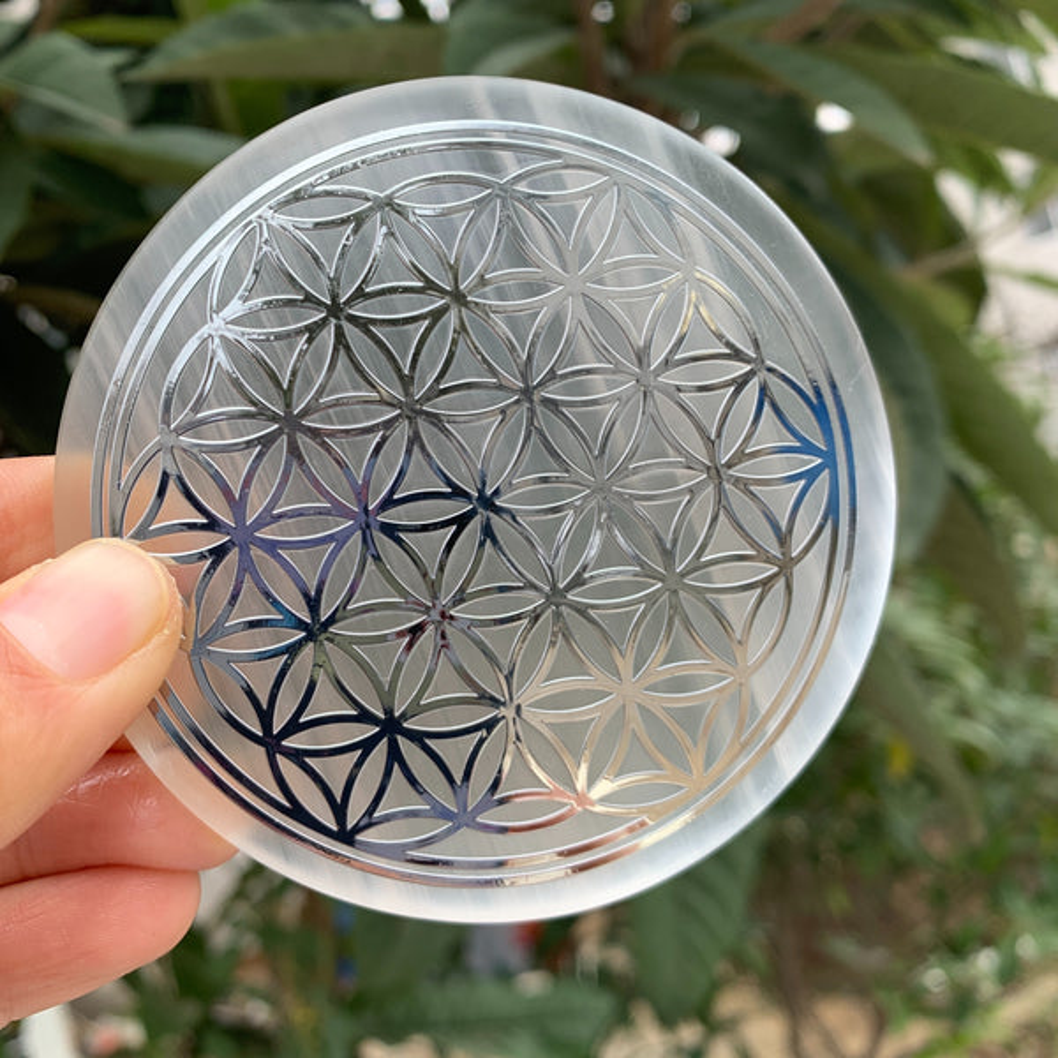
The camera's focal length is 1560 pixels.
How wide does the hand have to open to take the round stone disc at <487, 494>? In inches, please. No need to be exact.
3 inches

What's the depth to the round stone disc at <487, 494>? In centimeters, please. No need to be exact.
16 centimeters

